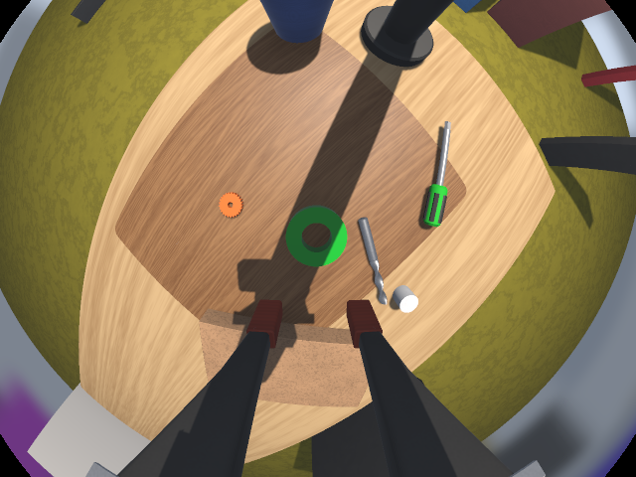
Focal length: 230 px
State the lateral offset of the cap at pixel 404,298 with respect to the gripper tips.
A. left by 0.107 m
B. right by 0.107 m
B

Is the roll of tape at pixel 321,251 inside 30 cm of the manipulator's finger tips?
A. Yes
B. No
A

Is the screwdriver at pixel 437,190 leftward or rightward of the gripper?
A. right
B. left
A

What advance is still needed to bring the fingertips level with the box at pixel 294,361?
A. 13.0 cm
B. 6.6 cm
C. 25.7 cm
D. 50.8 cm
A

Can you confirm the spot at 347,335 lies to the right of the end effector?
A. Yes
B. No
A

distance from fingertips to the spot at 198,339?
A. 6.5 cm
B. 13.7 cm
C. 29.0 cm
C

